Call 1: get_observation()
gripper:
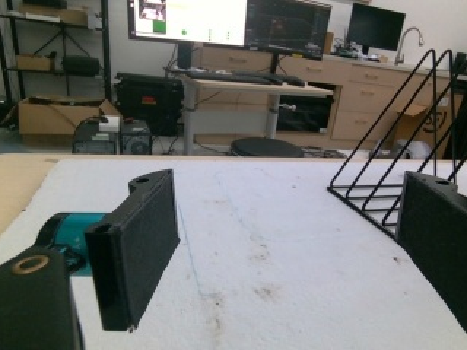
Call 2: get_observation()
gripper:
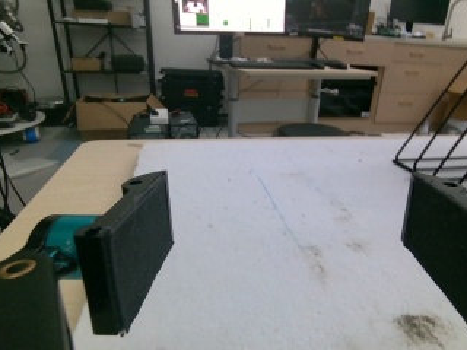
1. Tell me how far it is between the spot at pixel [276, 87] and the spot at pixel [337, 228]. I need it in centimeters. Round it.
232 cm
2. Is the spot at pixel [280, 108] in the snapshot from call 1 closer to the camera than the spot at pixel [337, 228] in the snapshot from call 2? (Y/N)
N
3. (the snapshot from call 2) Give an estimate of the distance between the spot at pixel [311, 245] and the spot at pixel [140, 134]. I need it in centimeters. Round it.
136 cm
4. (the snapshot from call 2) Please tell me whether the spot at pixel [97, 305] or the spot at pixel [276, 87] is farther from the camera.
The spot at pixel [276, 87]
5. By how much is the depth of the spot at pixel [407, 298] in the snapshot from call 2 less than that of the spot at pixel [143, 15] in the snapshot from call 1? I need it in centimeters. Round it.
136 cm
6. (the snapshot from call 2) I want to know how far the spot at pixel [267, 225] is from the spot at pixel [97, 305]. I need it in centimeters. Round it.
20 cm
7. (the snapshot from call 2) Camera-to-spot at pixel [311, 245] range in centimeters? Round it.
23 cm
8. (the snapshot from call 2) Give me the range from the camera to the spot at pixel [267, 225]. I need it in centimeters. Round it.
26 cm
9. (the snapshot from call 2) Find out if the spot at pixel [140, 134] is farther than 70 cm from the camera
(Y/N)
Y
